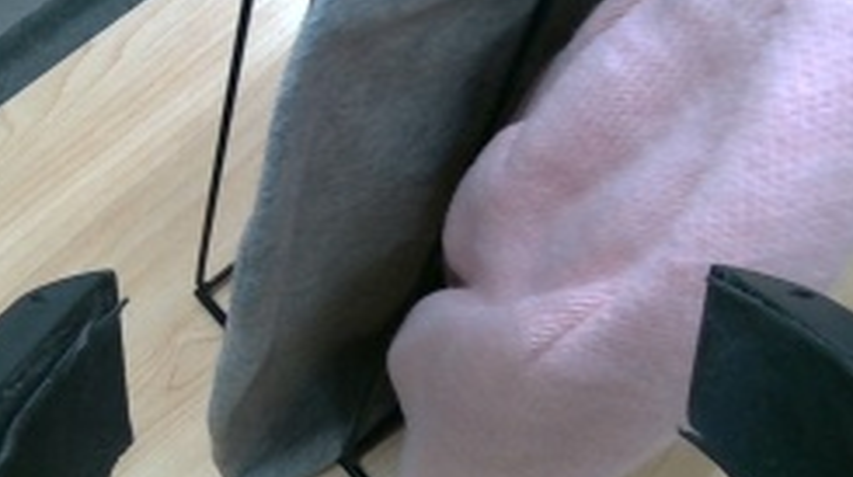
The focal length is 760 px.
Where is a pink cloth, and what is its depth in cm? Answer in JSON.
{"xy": [698, 154], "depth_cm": 11.1}
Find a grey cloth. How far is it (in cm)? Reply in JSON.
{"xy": [419, 12], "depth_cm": 13.6}
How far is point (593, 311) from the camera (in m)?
0.119
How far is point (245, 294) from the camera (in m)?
0.164
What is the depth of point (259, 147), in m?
0.345
